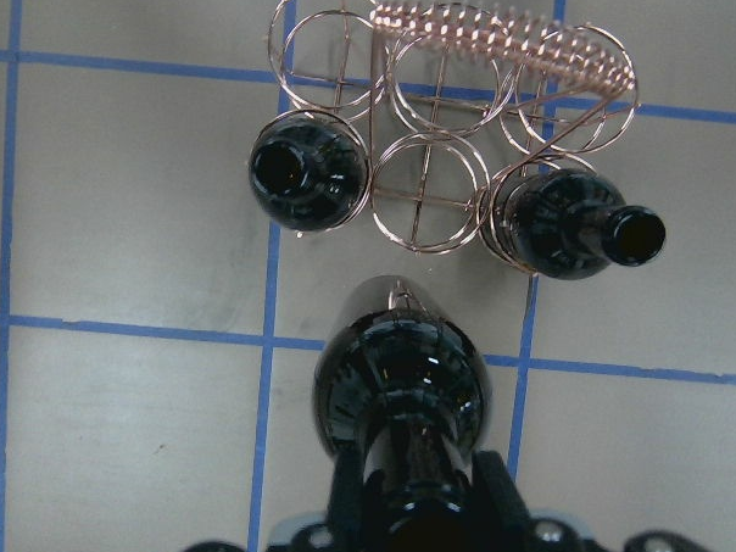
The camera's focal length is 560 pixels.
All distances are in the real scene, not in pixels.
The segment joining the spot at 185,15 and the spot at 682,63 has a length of 0.441 meters.
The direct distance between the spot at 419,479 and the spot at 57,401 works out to 0.503 meters.
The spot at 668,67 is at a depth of 0.491 meters.
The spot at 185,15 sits 0.496 meters from the camera.
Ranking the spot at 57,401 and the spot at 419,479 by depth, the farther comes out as the spot at 57,401.
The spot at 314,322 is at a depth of 0.520 meters.
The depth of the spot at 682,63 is 0.490 meters.
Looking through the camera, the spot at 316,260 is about 0.515 meters away.
